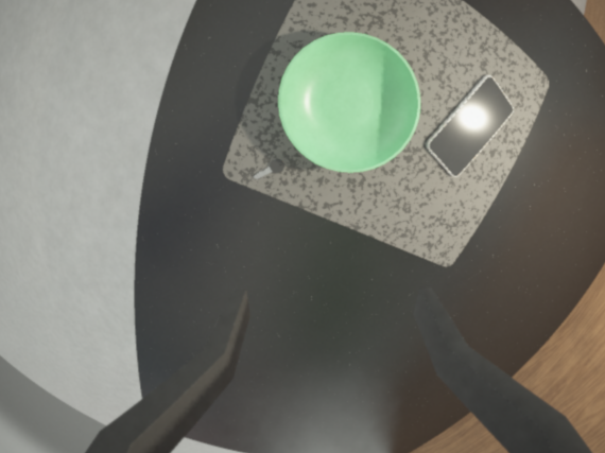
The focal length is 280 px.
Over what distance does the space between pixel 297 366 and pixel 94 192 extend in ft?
4.105

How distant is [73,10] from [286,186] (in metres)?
1.459

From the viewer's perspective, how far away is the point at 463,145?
356 millimetres

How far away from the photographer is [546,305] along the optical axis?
0.527m

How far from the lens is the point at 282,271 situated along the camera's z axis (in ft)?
1.518

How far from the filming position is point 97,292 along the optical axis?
1.417 m

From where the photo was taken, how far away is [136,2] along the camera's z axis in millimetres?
758

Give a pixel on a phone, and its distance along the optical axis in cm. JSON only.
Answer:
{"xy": [470, 126], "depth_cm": 34.3}

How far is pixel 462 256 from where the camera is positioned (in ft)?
1.481

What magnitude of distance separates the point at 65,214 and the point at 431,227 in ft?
5.628

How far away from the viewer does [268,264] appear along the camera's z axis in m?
0.457

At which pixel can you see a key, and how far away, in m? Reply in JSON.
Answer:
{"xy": [272, 168], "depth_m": 0.382}

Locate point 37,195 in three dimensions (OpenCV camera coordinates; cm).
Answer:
(-156.1, -16.2, 113.2)

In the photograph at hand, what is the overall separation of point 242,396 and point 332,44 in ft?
2.592

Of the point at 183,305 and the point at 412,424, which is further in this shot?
the point at 412,424

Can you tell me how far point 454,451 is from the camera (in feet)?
2.397

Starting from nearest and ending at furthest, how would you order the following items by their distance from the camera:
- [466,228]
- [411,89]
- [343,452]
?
[411,89]
[466,228]
[343,452]

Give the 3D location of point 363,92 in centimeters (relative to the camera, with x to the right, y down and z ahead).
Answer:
(7.9, -17.5, 33.4)

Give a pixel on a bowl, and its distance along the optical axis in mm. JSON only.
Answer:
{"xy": [349, 102], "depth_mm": 340}

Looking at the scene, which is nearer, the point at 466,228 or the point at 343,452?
the point at 466,228
